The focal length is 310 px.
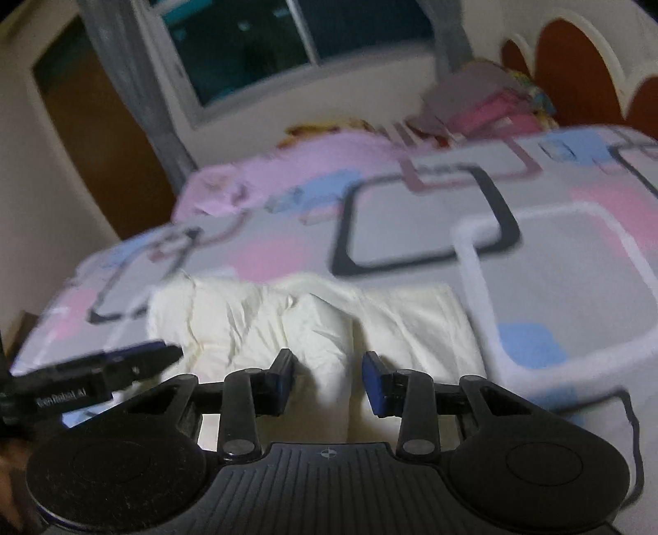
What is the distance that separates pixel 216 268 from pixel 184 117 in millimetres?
1718

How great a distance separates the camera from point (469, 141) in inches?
40.49

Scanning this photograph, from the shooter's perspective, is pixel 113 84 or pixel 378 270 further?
pixel 113 84

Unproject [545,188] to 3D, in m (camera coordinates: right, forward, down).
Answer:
(0.327, 0.375, -0.150)

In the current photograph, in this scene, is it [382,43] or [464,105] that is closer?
[464,105]

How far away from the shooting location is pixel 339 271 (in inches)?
15.27

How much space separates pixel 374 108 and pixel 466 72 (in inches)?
23.46

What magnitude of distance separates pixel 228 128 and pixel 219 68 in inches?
16.18

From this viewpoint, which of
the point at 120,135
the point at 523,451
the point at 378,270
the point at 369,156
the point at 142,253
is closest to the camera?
the point at 523,451

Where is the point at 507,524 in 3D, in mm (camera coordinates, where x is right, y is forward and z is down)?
(30, 35, 41)

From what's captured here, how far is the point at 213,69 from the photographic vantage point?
1.461 meters

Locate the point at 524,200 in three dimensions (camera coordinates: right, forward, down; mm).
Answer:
(277, 371, -123)

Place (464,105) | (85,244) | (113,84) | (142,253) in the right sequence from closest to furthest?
(142,253) → (464,105) → (113,84) → (85,244)

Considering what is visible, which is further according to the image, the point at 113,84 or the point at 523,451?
the point at 113,84

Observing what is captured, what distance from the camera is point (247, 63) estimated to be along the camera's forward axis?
1452 millimetres

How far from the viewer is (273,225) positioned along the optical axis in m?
0.530

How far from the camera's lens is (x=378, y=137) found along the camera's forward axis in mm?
843

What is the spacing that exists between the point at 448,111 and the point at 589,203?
107.4 cm

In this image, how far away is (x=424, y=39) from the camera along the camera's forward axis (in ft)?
4.239

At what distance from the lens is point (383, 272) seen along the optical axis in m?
0.363

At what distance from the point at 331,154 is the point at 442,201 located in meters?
0.438

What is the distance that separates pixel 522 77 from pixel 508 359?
144.8 cm

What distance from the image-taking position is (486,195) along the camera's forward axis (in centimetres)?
40.5
